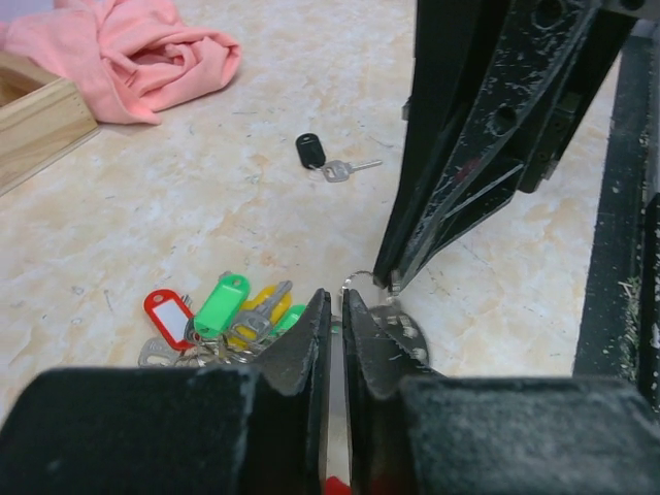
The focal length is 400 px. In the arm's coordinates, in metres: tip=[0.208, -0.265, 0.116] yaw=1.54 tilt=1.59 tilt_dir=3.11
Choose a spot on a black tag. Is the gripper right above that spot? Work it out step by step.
Black tag: at (307, 144)
Spot straight below the gripper: (347, 398)
Gap right in the picture ≈ -0.032 m
Gap up in the picture ≈ 0.225 m
Picture right, in the arm's axes = (cos(yaw), sin(yaw)) = (cos(1.54), sin(1.54)) = (0.031, 1.000)
Picture up, in the arm's axes = (-sin(yaw), cos(yaw)) = (-1.000, 0.031)
Move = gap right × picture right + gap up × picture up = -0.032 × (0.031, 1.000) + 0.225 × (-1.000, 0.031) = (-0.226, -0.025) m
Goal = tip + move = (0.208, -0.265) + (-0.226, -0.025) = (-0.018, -0.290) m
Length of the move = √((-0.226)² + (-0.025)²) = 0.227 m
Lined up (within 0.02 m)? 0.227 ≥ 0.02, so no
